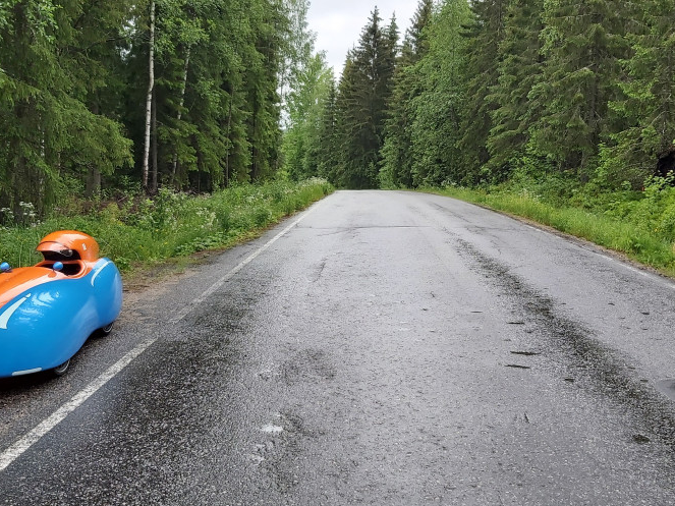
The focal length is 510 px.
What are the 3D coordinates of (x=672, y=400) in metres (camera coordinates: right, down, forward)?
(2.31, 1.02, 3.68)

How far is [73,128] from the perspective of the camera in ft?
40.8

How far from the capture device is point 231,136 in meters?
29.5

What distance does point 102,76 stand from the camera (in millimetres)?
16445

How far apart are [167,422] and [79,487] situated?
73cm

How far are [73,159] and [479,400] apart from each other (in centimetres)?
1513

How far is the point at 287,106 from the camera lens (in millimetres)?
41851

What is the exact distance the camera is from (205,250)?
9.99 meters

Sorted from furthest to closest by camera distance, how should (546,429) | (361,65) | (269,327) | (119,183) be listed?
(361,65) → (119,183) → (269,327) → (546,429)

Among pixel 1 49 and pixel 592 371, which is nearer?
pixel 592 371

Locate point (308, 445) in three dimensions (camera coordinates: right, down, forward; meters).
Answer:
(-0.17, 1.10, 2.93)

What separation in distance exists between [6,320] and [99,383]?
0.78 metres

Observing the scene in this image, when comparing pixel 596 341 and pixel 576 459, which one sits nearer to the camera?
pixel 576 459

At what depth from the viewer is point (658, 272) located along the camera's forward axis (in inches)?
330

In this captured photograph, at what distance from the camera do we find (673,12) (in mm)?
16915

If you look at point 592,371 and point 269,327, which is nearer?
point 592,371

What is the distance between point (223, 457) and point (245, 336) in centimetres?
211

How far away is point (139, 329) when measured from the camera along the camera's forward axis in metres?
5.02

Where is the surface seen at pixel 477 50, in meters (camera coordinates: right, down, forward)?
(8.63, -12.56, 32.32)

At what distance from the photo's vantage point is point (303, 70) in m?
41.3

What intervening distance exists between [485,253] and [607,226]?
439 centimetres

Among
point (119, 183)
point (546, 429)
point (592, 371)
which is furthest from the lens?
point (119, 183)

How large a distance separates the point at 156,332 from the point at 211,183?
25.5m
